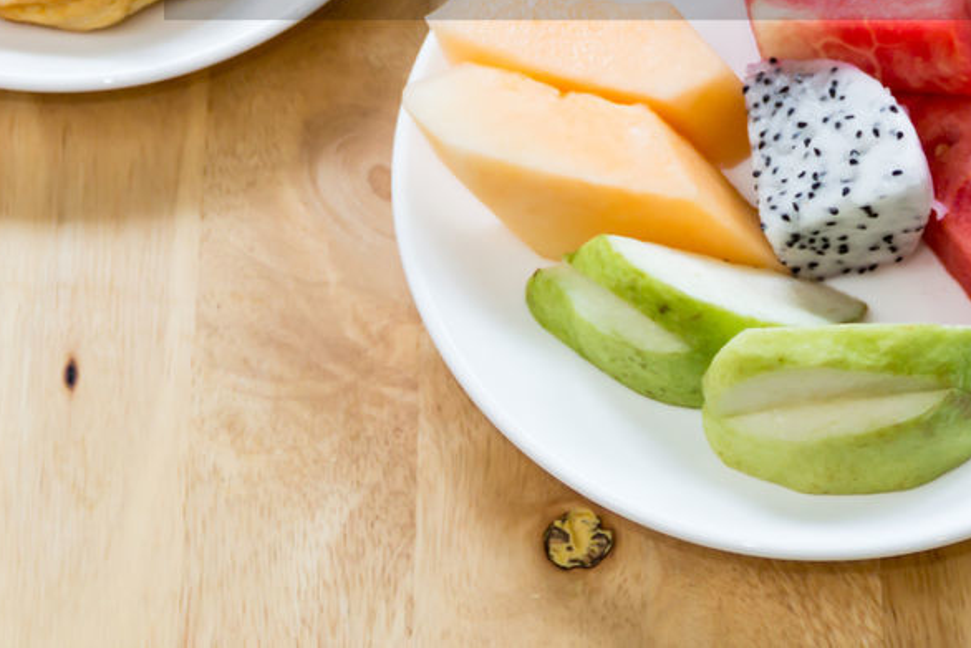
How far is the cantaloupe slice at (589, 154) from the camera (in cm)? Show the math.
Opposite edges: (406, 93), (777, 269)
Real span ≈ 9.8 cm
Apparent span = √((777 - 406)² + (269 - 93)²) = 411 px
Focal length ≈ 3400 px
Depth = focal length · real span / apparent span = 3400 · 9.8 / 411 = 81.1 cm
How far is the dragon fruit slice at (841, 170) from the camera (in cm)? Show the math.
Opposite edges: (831, 60), (831, 279)
Real span ≈ 5.2 cm
Apparent span = 279 - 60 = 219 px
Depth = focal length · real span / apparent span = 3400 · 5.2 / 219 = 80.7 cm
